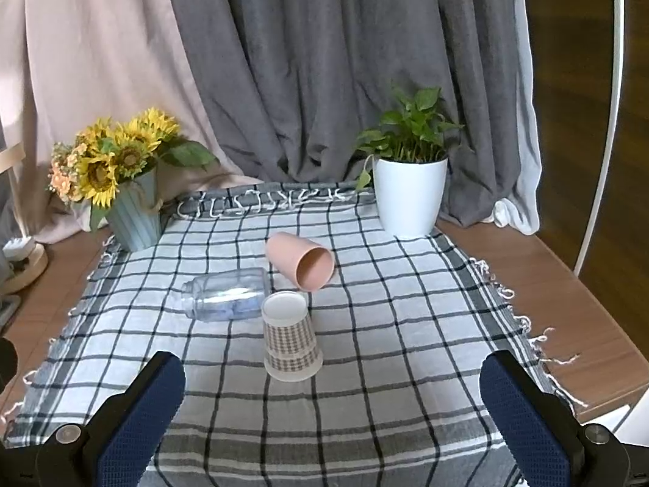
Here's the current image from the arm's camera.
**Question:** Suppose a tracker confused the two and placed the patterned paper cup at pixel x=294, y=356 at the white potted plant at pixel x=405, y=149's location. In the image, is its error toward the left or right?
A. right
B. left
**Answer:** A

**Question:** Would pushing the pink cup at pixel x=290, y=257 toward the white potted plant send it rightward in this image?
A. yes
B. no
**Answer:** A

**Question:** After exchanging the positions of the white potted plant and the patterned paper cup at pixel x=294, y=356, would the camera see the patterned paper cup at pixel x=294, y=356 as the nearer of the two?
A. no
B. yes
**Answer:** A

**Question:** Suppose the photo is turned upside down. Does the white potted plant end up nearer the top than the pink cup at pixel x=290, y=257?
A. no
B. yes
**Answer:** A

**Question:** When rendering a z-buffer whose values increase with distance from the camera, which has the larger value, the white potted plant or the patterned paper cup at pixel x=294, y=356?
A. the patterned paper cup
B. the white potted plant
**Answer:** B

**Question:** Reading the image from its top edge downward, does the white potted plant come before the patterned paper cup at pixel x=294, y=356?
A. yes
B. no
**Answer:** A

